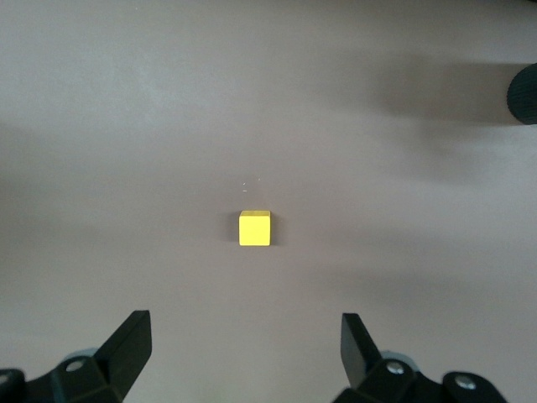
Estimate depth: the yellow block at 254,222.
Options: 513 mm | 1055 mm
513 mm
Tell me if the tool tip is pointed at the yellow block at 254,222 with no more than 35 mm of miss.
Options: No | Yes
Yes
